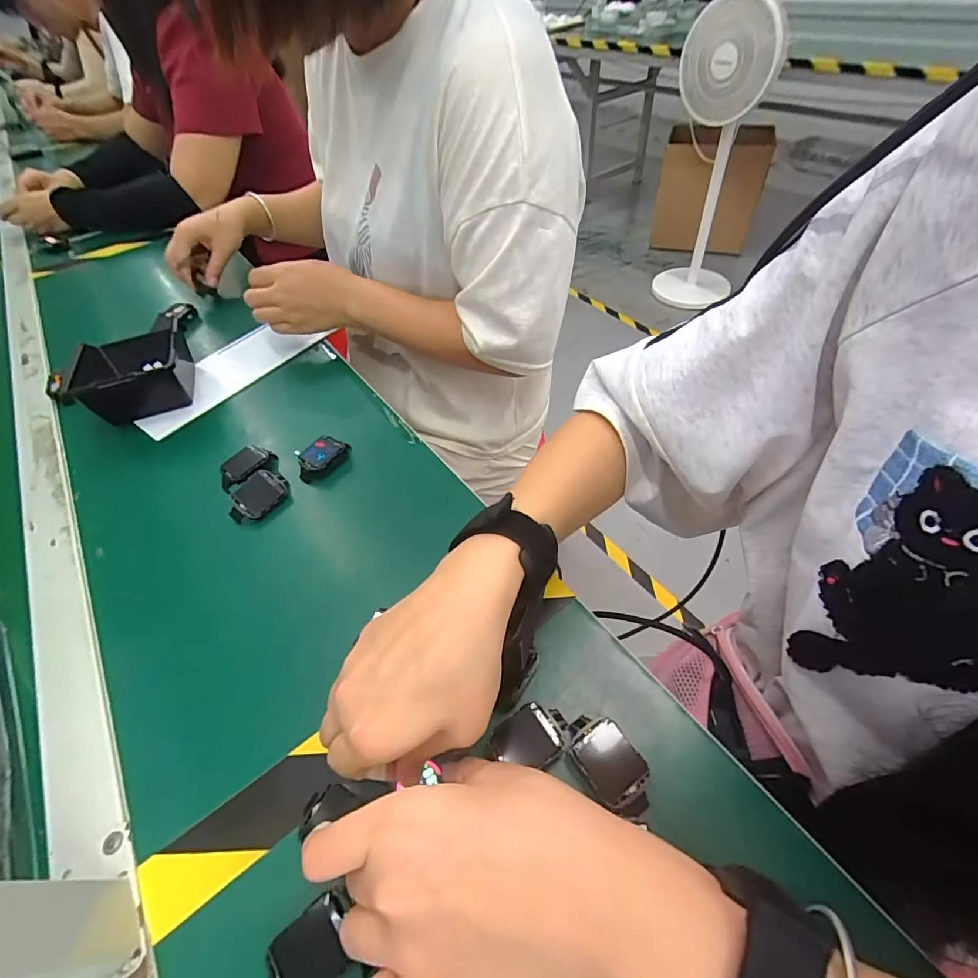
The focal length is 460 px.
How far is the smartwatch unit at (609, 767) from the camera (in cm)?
26.4
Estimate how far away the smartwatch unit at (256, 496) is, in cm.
41.3
